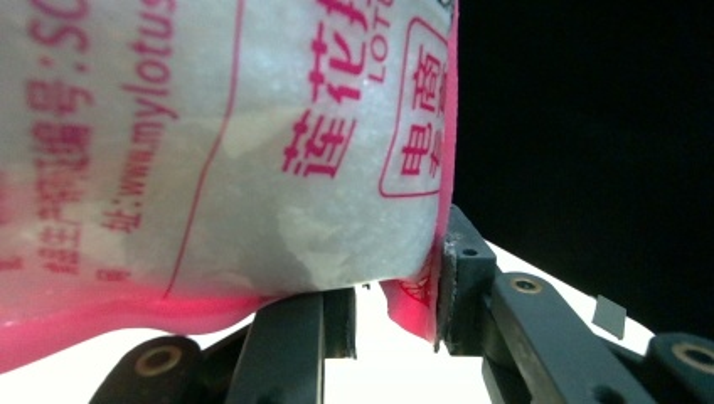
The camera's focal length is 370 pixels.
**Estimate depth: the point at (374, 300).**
The distance between the lens and the point at (374, 300) is 22.4cm.

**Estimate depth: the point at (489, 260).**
The distance between the lens and the point at (489, 260) is 7.6cm.

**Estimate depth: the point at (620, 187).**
The distance between the lens and the point at (620, 187) is 28.1cm.

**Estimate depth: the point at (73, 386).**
The distance between the lens and the point at (73, 386) is 14.1cm.

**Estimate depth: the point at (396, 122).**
The distance between the lens and the point at (396, 122) is 6.3cm.

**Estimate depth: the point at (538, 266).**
The distance between the lens and the point at (538, 266) is 31.3cm.

